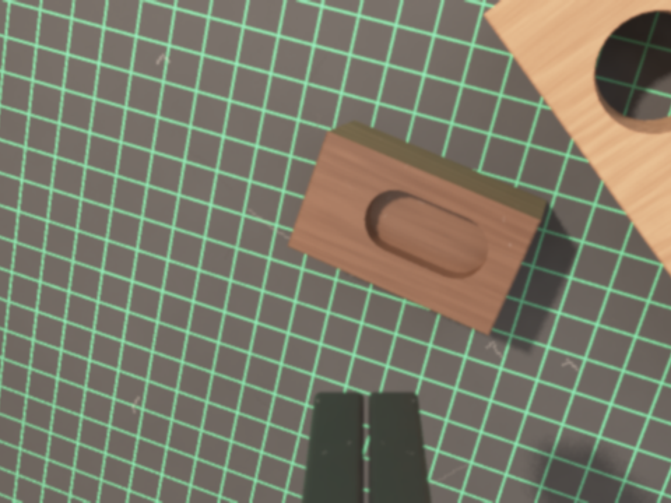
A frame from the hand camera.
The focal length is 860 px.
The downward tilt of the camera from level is 68 degrees.
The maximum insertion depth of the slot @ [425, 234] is 6 millimetres.
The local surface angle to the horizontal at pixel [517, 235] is 0 degrees.
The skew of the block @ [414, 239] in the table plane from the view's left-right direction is 20 degrees.
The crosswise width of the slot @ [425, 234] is 18 millimetres.
